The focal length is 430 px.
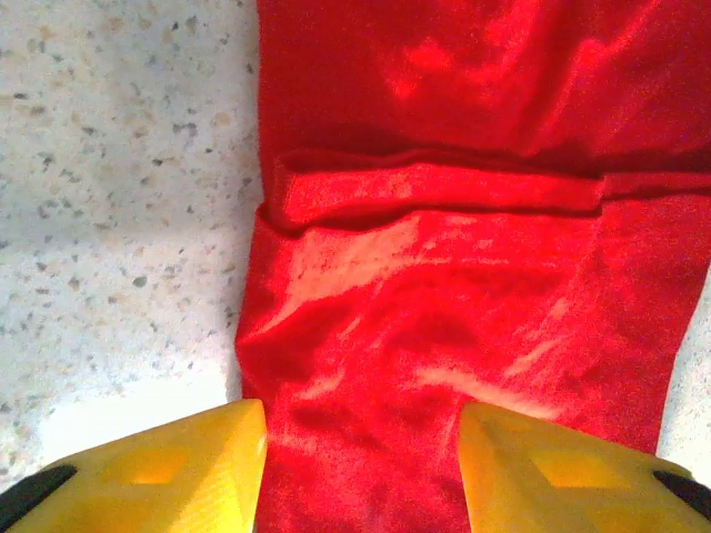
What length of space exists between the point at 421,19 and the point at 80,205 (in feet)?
0.345

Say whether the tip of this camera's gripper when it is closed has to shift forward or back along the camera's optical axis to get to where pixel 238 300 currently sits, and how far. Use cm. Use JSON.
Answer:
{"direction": "forward", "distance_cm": 4.0}

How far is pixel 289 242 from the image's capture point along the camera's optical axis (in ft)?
0.398

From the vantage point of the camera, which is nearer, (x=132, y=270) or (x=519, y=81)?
(x=132, y=270)

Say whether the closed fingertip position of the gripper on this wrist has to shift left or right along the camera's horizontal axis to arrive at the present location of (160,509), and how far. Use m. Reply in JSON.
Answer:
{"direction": "left", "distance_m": 0.026}

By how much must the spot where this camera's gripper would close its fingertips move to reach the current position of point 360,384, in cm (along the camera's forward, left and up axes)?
(6.3, -0.1, -0.9)

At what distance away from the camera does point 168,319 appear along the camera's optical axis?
12.6 centimetres

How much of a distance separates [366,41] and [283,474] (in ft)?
0.473

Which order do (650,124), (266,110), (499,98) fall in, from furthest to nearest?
1. (650,124)
2. (499,98)
3. (266,110)

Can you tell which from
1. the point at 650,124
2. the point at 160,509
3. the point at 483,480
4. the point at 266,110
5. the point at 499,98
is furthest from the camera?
the point at 650,124

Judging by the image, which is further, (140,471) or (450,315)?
(450,315)

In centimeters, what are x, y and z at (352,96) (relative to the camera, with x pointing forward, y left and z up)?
(12.4, 0.1, 4.9)

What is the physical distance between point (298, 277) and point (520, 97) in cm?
9.7

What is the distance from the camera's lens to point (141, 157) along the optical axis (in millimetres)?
109

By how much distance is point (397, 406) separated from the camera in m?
0.166

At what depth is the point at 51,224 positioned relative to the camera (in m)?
0.106

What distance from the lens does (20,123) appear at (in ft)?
0.316

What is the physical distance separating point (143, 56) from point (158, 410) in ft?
0.332

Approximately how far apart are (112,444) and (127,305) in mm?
57

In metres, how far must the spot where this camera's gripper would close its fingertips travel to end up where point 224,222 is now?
0.068

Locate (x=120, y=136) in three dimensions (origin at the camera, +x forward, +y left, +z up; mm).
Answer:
(106, 58, 32)

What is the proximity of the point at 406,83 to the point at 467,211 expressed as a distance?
47 millimetres

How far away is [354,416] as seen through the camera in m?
0.160

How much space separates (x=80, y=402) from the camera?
0.403 feet

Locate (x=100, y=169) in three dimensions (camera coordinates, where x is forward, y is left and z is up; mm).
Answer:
(106, 63, 24)

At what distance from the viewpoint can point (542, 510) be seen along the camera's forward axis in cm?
5.5
